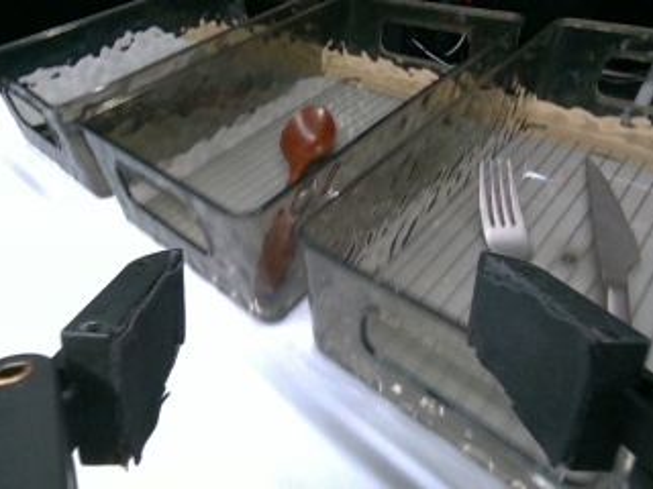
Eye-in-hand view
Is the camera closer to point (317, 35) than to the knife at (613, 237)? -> no
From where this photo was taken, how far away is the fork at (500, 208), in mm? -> 280 mm
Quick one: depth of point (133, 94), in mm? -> 278 mm
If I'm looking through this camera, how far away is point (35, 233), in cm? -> 29.4 cm
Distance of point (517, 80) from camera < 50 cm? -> yes
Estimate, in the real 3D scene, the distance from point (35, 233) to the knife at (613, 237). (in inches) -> 14.3 in
